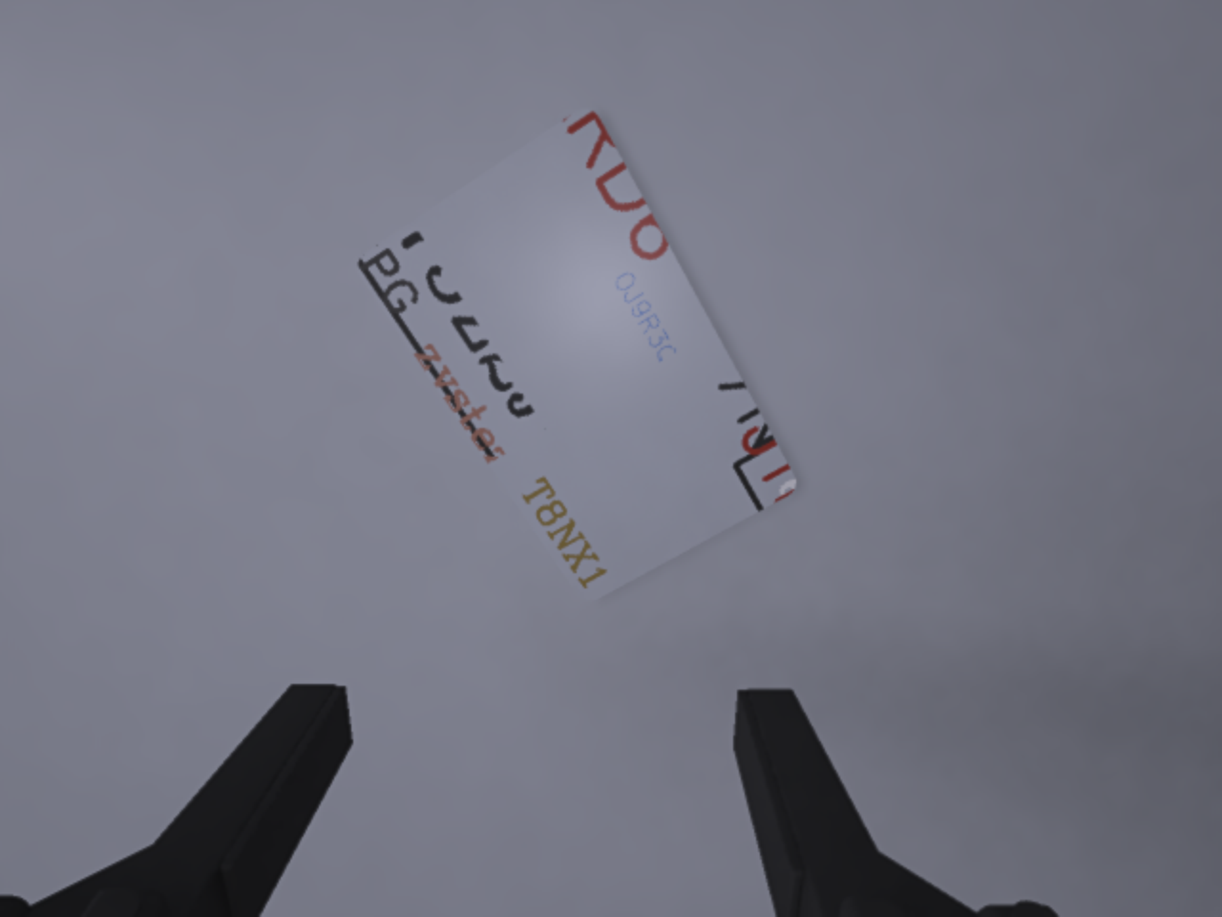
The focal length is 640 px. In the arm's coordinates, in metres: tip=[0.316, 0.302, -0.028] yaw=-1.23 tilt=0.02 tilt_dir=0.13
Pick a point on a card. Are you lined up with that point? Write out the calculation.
Card: pixel (579, 358)
Going straight down, the gripper lands at: (561, 590)
Gap right in the picture ≈ 0.004 m
Gap up in the picture ≈ 0.052 m
Picture right, in the arm's axes = (cos(yaw), sin(yaw)) = (cos(-1.23), sin(-1.23)) = (0.334, -0.942)
Picture up, in the arm's axes = (-sin(yaw), cos(yaw)) = (0.942, 0.334)
Move = gap right · picture right + gap up · picture up = 0.004 · (0.334, -0.942) + 0.052 · (0.942, 0.334) = (0.050, 0.014) m
Goal = tip + move = (0.316, 0.302) + (0.050, 0.014) = (0.366, 0.316) m
Length of the move = √(0.050² + 0.014²) = 0.052 m
Lined up (within 0.02 m)? 0.052 ≥ 0.02, so no
